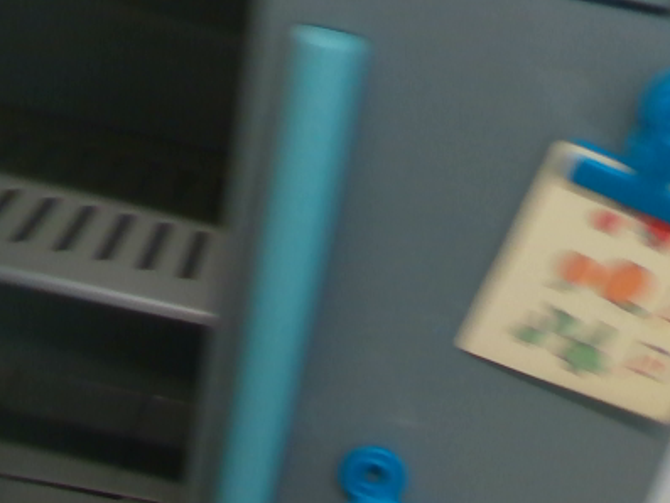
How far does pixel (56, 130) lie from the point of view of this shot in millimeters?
580
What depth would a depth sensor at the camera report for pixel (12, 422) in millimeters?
620
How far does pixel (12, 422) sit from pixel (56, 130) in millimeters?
182
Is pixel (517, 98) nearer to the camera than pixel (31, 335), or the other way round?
pixel (517, 98)
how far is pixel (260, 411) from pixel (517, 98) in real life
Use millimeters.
129
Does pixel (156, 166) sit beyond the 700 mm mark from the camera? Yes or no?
no
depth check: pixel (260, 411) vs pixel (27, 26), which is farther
pixel (27, 26)
